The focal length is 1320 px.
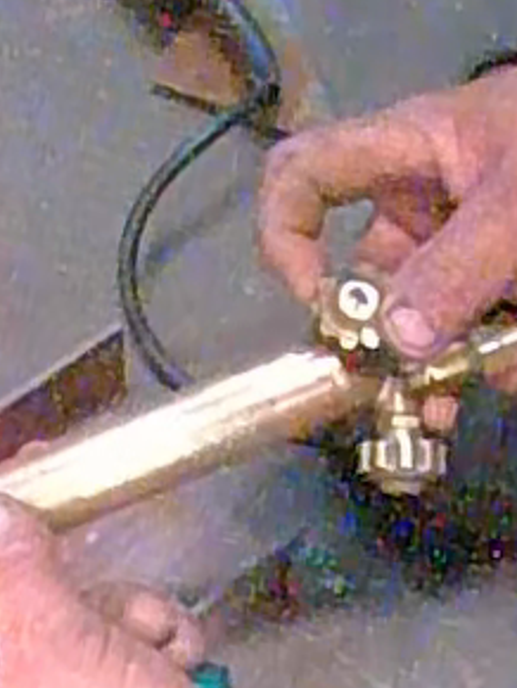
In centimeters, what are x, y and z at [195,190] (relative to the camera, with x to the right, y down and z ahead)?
(-3.2, -7.8, 66.8)

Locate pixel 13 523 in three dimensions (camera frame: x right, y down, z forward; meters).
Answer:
(-0.073, 0.053, 0.392)

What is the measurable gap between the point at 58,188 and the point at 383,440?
35.4 centimetres

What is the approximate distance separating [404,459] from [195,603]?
0.22 m

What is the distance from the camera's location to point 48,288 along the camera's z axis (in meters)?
0.68

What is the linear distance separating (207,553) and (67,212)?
0.21 metres

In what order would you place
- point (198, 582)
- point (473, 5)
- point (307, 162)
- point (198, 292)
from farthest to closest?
point (473, 5), point (198, 292), point (198, 582), point (307, 162)

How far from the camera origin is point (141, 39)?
2.331 ft

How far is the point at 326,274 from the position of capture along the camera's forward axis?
0.40 m

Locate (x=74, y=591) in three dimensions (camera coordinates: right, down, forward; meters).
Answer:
(-0.053, 0.072, 0.385)

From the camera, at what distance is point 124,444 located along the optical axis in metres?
0.41

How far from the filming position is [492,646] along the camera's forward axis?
23.24 inches

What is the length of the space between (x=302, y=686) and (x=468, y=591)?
0.274 ft

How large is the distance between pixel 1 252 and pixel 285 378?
12.42 inches

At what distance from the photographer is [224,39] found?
0.70 m

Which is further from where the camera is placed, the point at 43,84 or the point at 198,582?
the point at 43,84

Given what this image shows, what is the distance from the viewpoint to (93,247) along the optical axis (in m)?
0.69

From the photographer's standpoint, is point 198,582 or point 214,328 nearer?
point 198,582

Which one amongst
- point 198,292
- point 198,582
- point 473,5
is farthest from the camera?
point 473,5

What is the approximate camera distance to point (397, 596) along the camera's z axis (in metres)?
0.59

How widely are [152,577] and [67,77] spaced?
0.28 m

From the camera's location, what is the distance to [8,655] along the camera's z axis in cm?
37.2

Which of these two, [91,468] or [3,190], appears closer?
[91,468]
